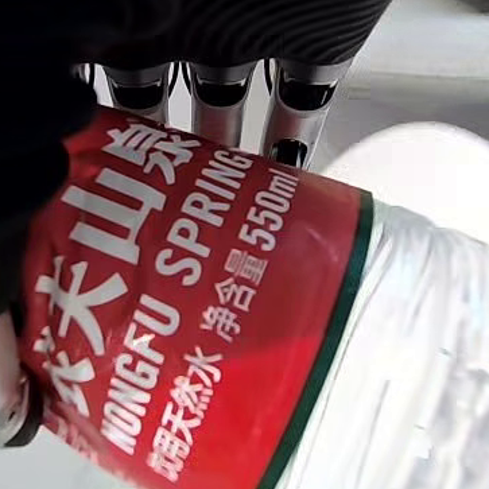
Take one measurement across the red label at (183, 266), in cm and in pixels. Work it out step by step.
True span ≈ 7.0 cm
Edge pixels: (113, 470), (224, 149)
Span in pixels = √((224 − 113)² + (470 − 149)²) = 340 px
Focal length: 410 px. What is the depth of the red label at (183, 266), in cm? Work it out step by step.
Depth = focal length × true span ÷ span in pixels = 410 × 7.0 ÷ 340 = 8.4 cm
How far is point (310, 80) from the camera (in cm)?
10.8
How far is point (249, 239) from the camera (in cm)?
8.1
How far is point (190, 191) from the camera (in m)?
0.085
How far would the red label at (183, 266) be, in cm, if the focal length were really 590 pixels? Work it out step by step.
Depth = focal length × true span ÷ span in pixels = 590 × 7.0 ÷ 340 = 12.1 cm
